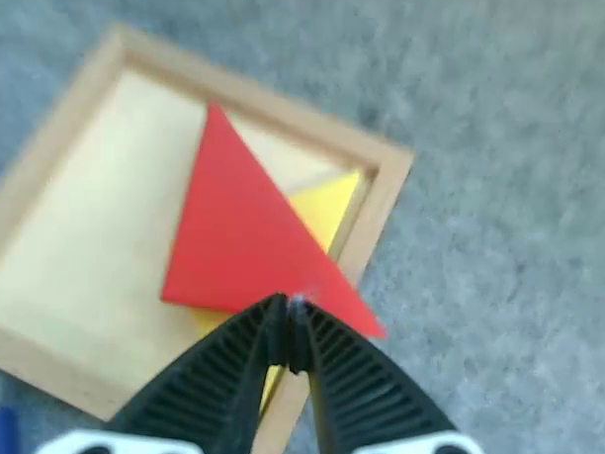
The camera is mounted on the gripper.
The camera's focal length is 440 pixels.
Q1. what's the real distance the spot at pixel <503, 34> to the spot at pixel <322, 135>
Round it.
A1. ~0.09 metres

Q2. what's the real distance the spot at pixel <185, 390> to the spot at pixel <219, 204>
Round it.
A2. ~0.06 metres

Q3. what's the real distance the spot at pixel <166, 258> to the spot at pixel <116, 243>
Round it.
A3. ~0.02 metres

